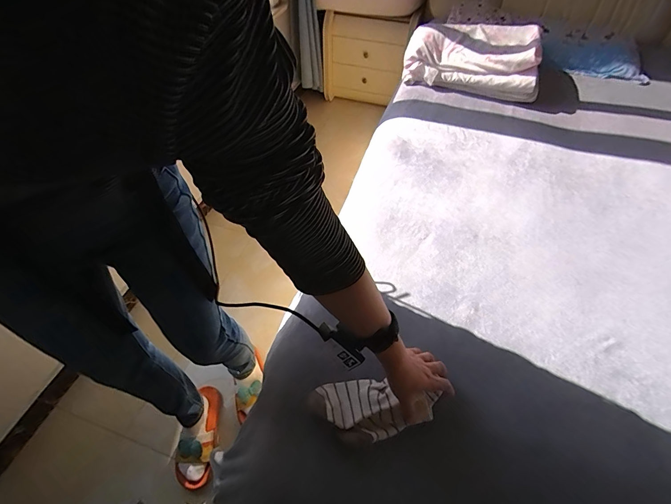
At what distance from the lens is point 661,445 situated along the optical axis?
537 millimetres

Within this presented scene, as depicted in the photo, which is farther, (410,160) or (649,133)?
(649,133)

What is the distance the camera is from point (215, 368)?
125.9 centimetres

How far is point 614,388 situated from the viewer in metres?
0.60

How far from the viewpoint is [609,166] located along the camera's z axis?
100.1 centimetres

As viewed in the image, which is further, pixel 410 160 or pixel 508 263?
pixel 410 160

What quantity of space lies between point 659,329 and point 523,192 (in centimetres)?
42.9

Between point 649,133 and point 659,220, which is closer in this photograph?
point 659,220

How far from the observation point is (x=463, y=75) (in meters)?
1.22

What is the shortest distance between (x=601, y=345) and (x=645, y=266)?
270 mm

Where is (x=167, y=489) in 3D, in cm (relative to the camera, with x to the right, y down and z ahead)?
(-46.5, 65.5, 92.9)

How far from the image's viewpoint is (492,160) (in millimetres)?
1034

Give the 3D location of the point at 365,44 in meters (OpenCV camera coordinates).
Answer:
(0.170, -1.190, 1.927)

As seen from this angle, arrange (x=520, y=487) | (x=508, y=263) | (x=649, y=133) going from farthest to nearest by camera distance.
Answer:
1. (x=649, y=133)
2. (x=508, y=263)
3. (x=520, y=487)

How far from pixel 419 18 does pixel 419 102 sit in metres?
0.87

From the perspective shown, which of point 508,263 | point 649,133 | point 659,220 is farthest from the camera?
point 649,133

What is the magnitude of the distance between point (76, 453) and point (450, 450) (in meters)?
1.01

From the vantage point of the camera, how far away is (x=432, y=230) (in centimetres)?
82.6

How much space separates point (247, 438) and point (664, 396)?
73.6cm

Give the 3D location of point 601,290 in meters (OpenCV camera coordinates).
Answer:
(0.579, 0.084, 0.732)

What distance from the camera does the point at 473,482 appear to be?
27.04 inches

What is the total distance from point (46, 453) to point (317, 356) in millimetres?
903

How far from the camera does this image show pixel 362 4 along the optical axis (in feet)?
5.89
